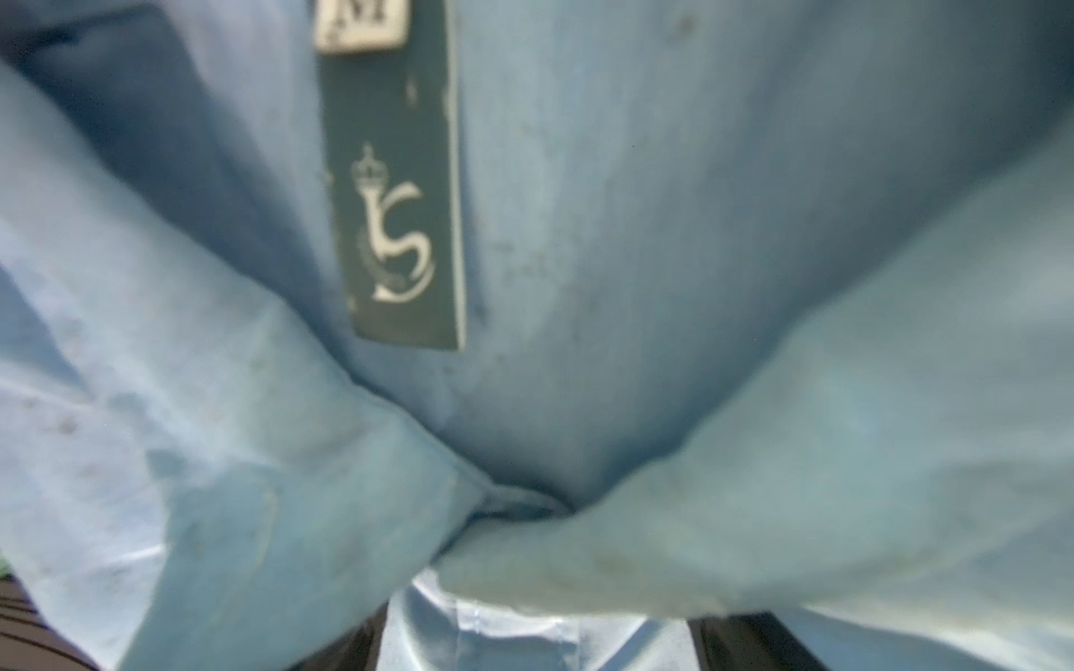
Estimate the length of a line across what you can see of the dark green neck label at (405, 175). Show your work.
Actual size ≈ 2.4 cm
Opposite edges: (328, 178), (458, 173)
Size in pixels = √((458 - 328)² + (178 - 173)²) = 130 px
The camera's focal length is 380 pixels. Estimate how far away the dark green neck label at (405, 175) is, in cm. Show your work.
Distance = focal length · actual size / size in pixels = 380 · 2.4 / 130 = 7.0 cm
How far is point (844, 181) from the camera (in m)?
0.061
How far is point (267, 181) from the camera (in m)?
0.068
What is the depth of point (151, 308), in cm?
6.7
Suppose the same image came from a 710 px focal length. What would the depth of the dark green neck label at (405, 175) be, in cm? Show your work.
Distance = focal length · actual size / size in pixels = 710 · 2.4 / 130 = 13.1 cm
